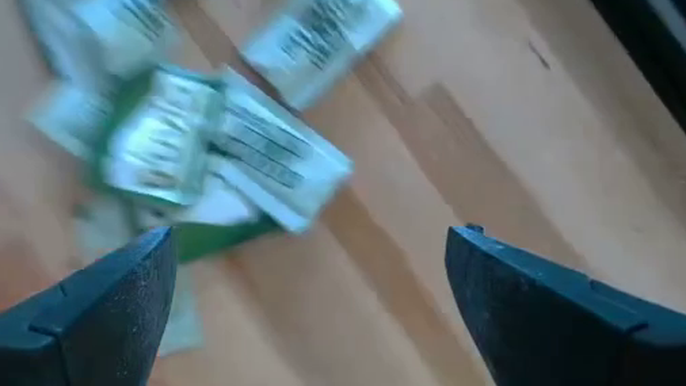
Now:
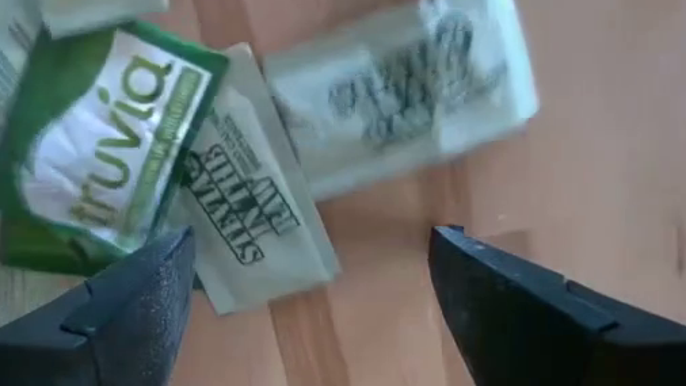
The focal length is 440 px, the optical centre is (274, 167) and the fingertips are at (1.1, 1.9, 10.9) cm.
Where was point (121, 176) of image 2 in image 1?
[175, 153]
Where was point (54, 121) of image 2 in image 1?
[126, 128]
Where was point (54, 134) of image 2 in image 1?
[129, 136]
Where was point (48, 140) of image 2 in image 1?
[125, 140]
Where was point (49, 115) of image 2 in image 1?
[122, 126]
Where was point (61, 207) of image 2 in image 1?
[137, 180]
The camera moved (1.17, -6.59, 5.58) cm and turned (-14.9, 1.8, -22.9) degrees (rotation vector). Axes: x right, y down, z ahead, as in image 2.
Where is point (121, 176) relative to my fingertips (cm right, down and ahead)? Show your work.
In image 1: (175, 153)
Lens distortion: small
Corrected for the turn = (175, 153) rotated by (14.9, -1.8, 22.9) degrees = (193, -6)
Disparity in y = -6 - 176 = -182 px
Pixels from centre = -6 - 167 = -173 px
Depth = (focal length * move down - pixels from centre * move ahead) / disparity = (440 * (-6.59) - (-173) * 5.58) / (-182) = (-2899.6 - (-965.34)) / (-182) = -1934.26 / (-182) = 10.6 cm
Right of the camera = (x - centre x) * depth / focal length = (121 - 274) * 10.6 / 440 = -3.7 cm
Down from the camera = (y - centre y) * depth / focal length = (176 - 167) * 10.6 / 440 = 0.2 cm
From the fingertips = (right, down, depth) - fingertips = (-3.7, 0.2, 10.6) - (1.1, 1.9, 10.9) = (-4.8, -1.7, -0.3) cm
Between the fingers? maybe
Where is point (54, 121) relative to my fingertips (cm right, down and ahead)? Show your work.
In image 1: (126, 128)
Lens distortion: small
Corrected for the turn = (126, 128) rotated by (14.9, -1.8, 22.9) degrees = (152, -55)
Disparity in y = -55 - 121 = -176 px
Pixels from centre = -55 - 167 = -222 px
Depth = (focal length * move down - pixels from centre * move ahead) / disparity = (440 * (-6.59) - (-222) * 5.58) / (-176) = (-2899.6 - (-1238.76)) / (-176) = -1660.84 / (-176) = 9.4 cm
Right of the camera = (x - centre x) * depth / focal length = (54 - 274) * 9.4 / 440 = -4.7 cm
Down from the camera = (y - centre y) * depth / focal length = (121 - 167) * 9.4 / 440 = -1.0 cm
From the fingertips = (right, down, depth) - fingertips = (-4.7, -1.0, 9.4) - (1.1, 1.9, 10.9) = (-5.8, -2.9, -1.5) cm
Between the fingers? no
